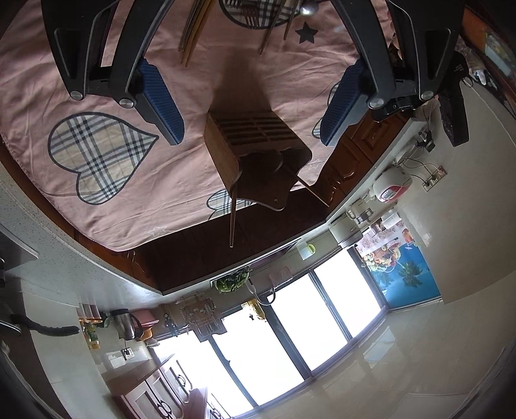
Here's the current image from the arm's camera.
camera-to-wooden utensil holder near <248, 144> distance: 11.6 inches
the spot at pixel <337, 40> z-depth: 10.8 inches
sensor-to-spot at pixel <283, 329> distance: 69.1 inches
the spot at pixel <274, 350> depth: 64.3 inches
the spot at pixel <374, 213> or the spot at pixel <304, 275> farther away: the spot at pixel <304, 275>
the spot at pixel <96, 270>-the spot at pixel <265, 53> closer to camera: the spot at pixel <265, 53>
